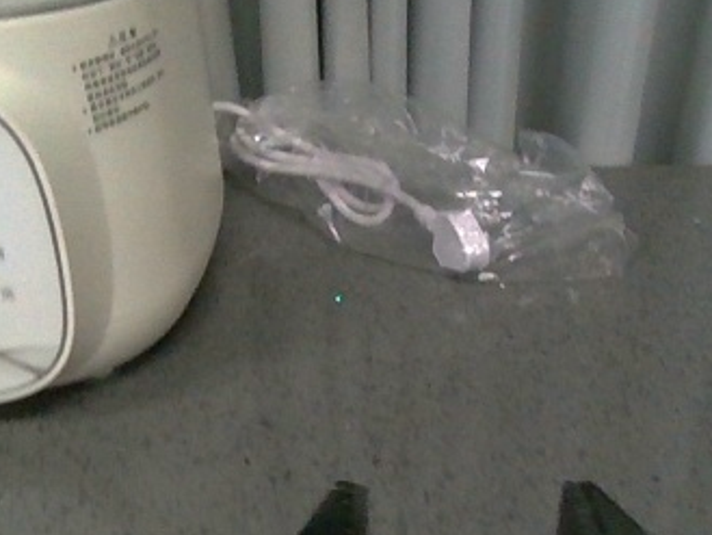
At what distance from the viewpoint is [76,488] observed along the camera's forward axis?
1.077ft

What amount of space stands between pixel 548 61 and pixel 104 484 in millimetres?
409

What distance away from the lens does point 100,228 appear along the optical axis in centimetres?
32.9

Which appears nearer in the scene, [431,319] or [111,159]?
[111,159]

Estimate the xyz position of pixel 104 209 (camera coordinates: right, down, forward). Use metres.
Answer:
(-0.094, -0.022, 0.328)

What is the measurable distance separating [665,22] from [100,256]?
41.0 centimetres

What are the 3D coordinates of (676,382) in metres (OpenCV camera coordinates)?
(0.143, 0.051, 0.378)

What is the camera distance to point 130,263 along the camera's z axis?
348 millimetres

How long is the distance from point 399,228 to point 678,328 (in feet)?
0.53

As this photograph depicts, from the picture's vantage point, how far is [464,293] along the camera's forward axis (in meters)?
0.45

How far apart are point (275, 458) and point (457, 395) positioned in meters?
0.09

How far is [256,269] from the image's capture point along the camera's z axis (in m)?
0.48

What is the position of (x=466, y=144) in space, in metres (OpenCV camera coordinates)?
(0.064, -0.071, 0.503)

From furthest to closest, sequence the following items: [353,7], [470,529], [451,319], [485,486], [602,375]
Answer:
1. [353,7]
2. [451,319]
3. [602,375]
4. [485,486]
5. [470,529]

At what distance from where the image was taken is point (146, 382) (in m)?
0.39

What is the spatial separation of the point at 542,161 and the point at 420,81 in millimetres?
126

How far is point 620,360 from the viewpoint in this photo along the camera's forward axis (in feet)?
1.29

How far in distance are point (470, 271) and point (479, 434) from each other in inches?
4.94

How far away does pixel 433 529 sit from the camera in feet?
1.00

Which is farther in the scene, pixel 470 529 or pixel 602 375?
pixel 602 375

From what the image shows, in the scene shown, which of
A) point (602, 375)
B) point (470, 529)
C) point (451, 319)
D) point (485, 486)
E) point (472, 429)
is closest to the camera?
point (470, 529)

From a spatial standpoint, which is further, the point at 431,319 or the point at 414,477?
the point at 431,319

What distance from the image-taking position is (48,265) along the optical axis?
31.7cm
